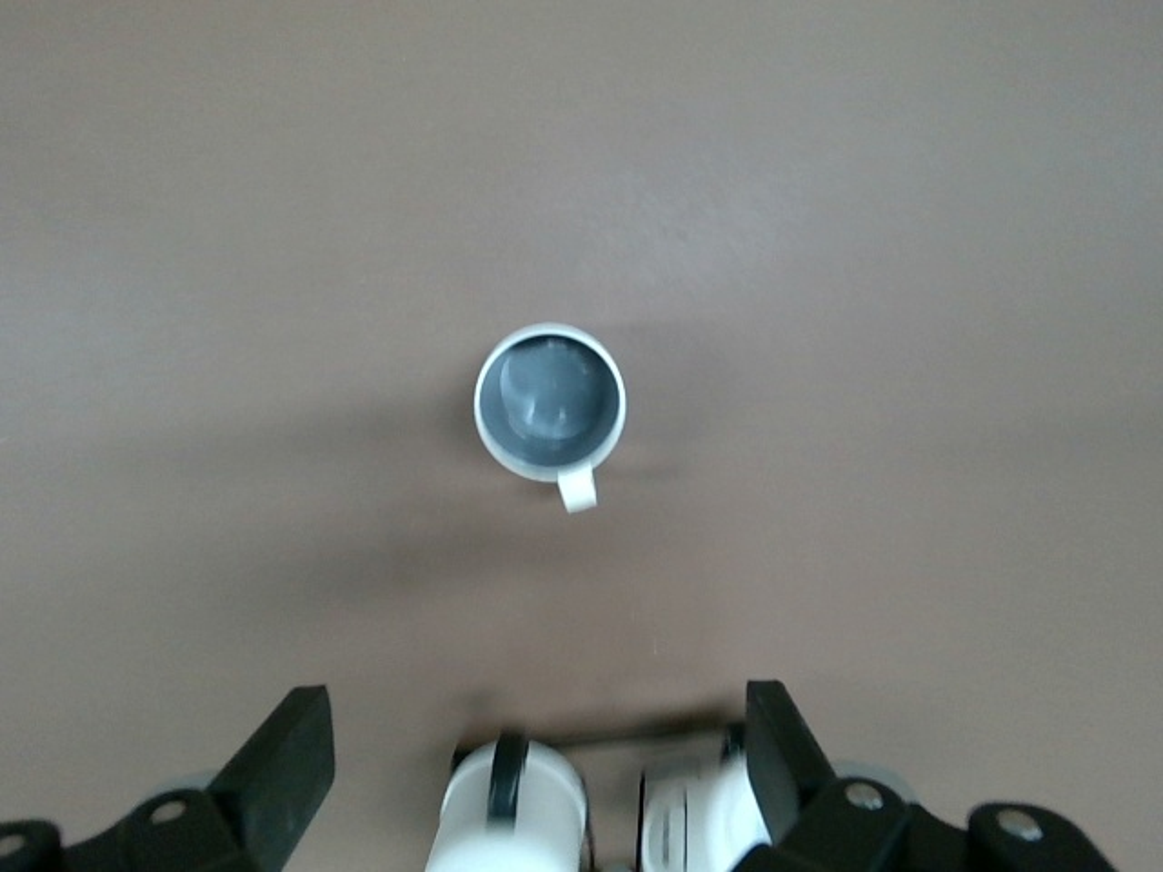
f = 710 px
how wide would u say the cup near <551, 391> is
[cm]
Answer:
The cup near <551, 391>: about 9.3 centimetres.
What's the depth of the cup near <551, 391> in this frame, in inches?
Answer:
18.3 inches.
